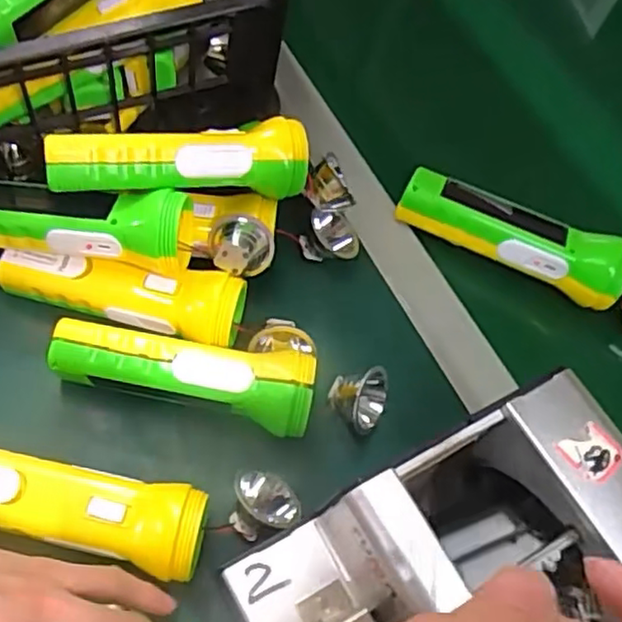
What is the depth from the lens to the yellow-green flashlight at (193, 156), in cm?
41.8
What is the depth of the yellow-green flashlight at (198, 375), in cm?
41.7
